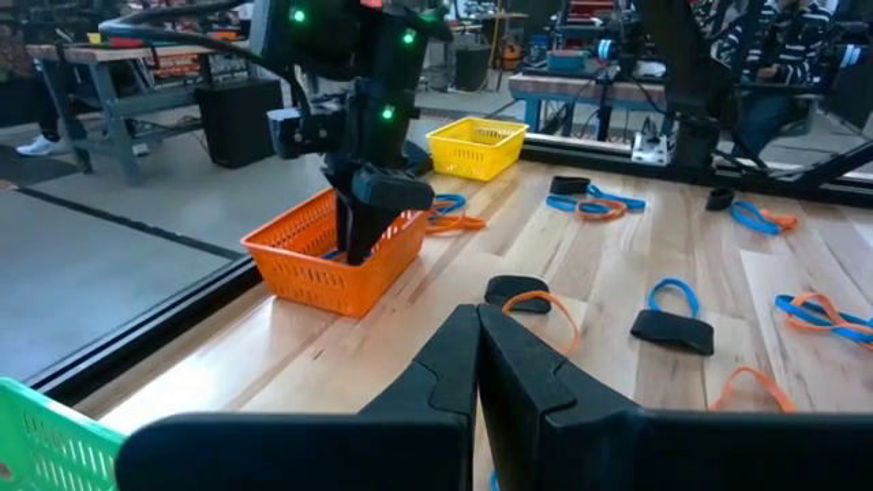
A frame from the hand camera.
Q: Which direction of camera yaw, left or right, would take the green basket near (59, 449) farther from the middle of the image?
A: right
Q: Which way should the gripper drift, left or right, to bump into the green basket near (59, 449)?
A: left
